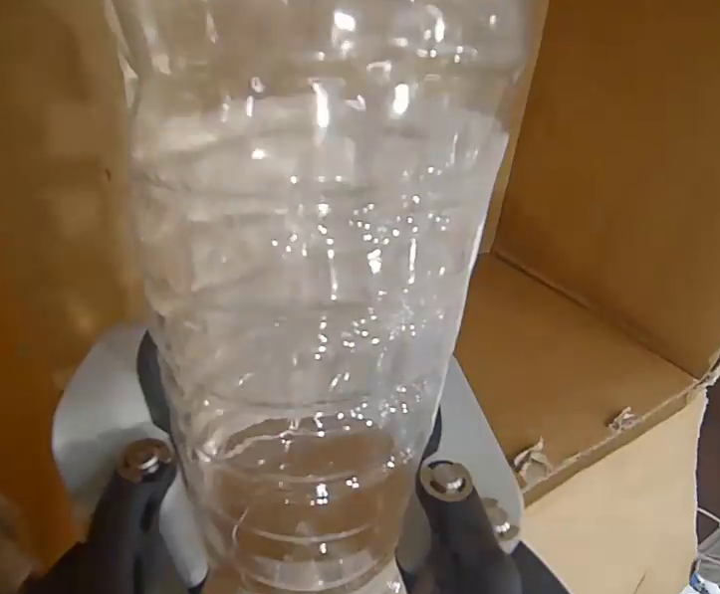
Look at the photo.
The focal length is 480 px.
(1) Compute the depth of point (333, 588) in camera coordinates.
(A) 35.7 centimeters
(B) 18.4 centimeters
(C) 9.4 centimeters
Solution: C
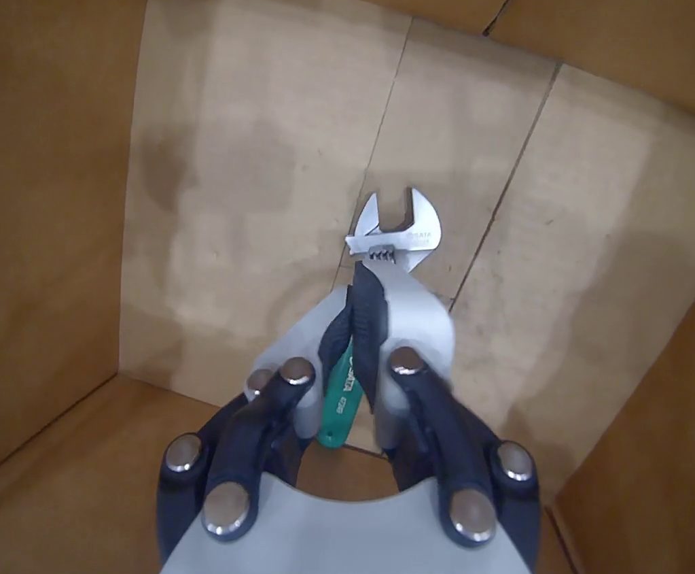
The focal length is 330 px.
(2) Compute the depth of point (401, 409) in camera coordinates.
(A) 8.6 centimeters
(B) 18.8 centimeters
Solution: A
